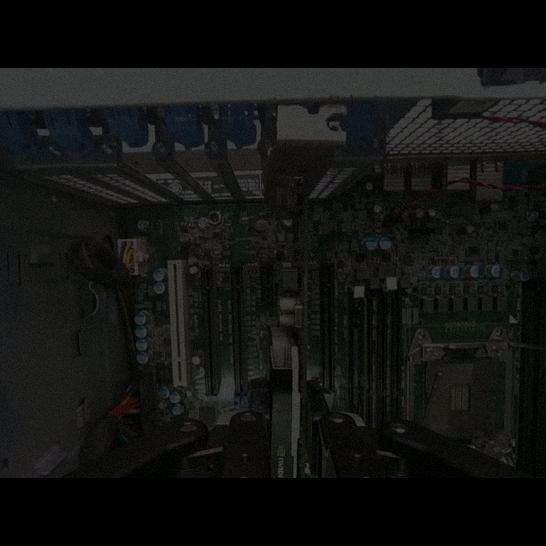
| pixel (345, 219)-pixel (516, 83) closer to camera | Pixel (516, 83). |
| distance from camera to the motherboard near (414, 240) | 247 millimeters. |
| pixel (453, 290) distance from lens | 248 millimeters. |
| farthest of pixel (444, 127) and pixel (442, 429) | Pixel (442, 429). |
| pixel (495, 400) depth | 252 millimeters. |
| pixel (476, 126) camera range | 161 millimeters. |
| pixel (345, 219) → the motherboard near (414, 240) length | 51 millimeters. |
